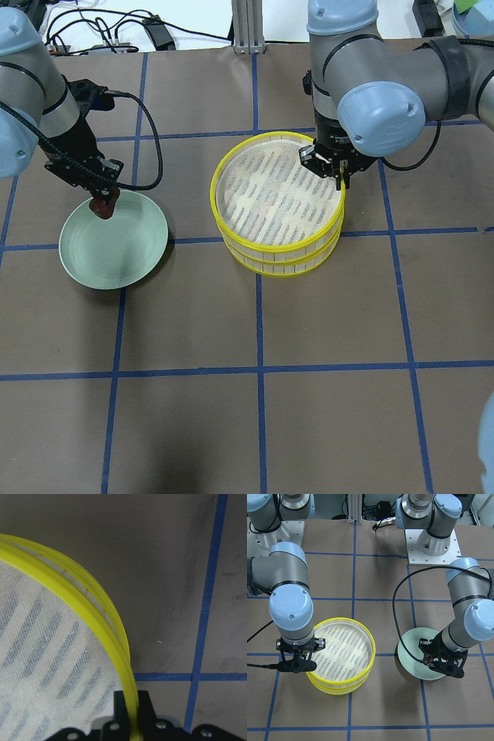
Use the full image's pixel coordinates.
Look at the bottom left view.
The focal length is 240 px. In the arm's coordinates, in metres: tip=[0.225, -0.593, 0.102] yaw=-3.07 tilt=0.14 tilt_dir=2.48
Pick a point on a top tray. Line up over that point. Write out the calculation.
Top tray: at (119, 645)
Going straight down, the gripper lands at: (114, 654)
Error right in the image ≈ -0.010 m, after correcting for the viewing angle (in raw pixels, the point is right of the landing spot)
Error up in the image ≈ 0.051 m
Image right, in the arm's axes = (cos(yaw), sin(yaw)) = (cos(-3.07), sin(-3.07)) = (-0.997, -0.072)
Image up, in the arm's axes = (-sin(yaw), cos(yaw)) = (0.072, -0.997)
Move = error right * image right + error up * image up = -0.010 * (-0.997, -0.072) + 0.051 * (0.072, -0.997) = (0.014, -0.050) m
Target = tip + move = (0.225, -0.593) + (0.014, -0.050) = (0.239, -0.643) m
Length of the move = sqrt(0.014^2 + (-0.050)^2) = 0.052 m
Lined up to begin with (within 0.02 m)? 0.052 >= 0.02, so no
